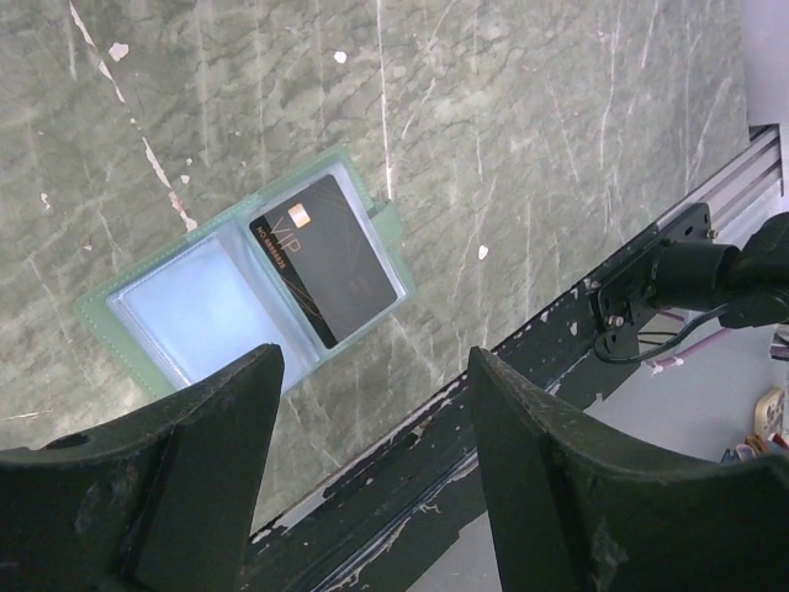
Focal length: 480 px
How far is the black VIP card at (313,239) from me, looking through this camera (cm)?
26.4 centimetres from the camera.
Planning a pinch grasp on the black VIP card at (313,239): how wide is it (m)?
Something like 0.053 metres.
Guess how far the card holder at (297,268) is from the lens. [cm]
Estimated at 26.2 centimetres.
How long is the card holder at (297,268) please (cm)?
It's 17.1 centimetres long.
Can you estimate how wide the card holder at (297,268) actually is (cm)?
Maybe 9.9 centimetres.
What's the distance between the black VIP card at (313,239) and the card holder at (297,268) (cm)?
roughly 1.8 centimetres
